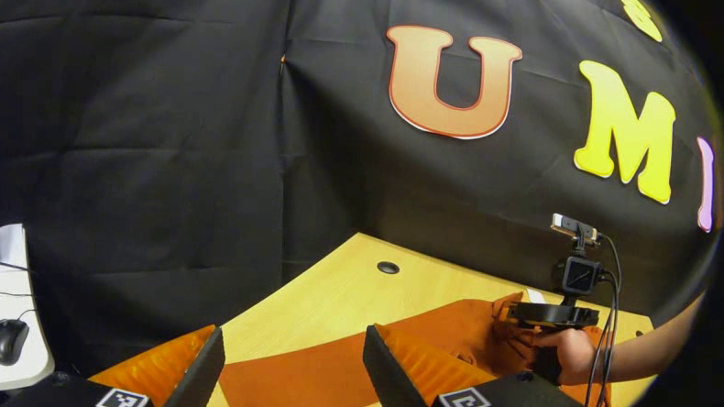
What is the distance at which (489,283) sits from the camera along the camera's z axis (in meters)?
0.665

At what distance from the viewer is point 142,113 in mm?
523

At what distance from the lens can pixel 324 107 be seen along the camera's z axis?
0.728m

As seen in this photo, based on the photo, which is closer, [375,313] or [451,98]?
[375,313]

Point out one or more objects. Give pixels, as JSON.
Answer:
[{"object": "mouse", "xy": [9, 340]}]

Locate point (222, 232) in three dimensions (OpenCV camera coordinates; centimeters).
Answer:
(-36.3, 8.6, 70.0)

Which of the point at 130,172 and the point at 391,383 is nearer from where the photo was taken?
the point at 391,383

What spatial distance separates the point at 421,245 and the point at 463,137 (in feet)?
1.088

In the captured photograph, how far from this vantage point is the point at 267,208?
76.0 centimetres

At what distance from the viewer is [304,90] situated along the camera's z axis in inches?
28.66

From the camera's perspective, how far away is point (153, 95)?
1.736 ft

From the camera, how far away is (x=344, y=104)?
70.4 cm

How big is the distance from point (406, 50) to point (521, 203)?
0.486 m

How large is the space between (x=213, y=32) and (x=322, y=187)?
58.1 cm

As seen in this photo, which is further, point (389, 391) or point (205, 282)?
point (205, 282)

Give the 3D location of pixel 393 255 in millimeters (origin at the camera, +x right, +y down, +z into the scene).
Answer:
(83, 147, 731)

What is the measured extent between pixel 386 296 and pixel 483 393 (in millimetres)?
490

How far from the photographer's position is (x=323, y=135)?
0.761 meters
